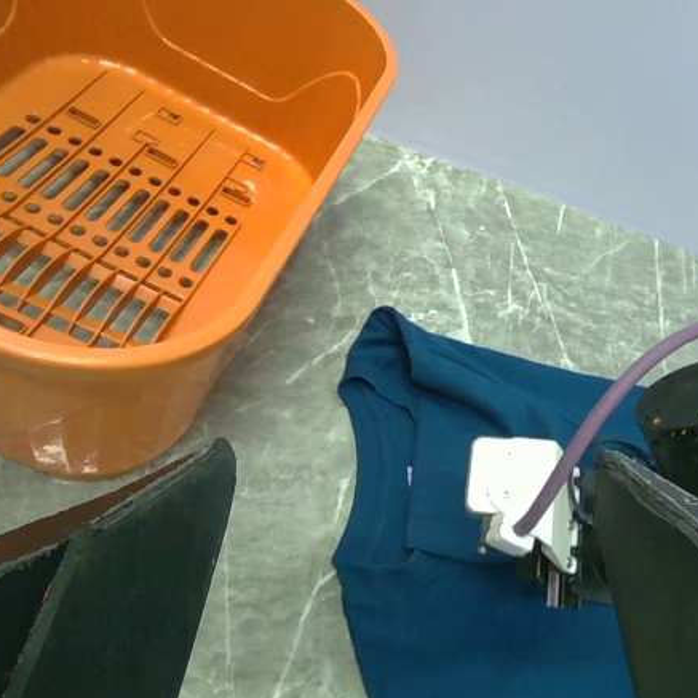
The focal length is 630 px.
**which way to nudge the arm for the blue cloth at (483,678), left or right
Reply in plain English.**
The answer is right.

**How far in the gripper's pointing direction does the blue cloth lie beyond the fingertips? Reply in plain English.**
3.1 cm forward.

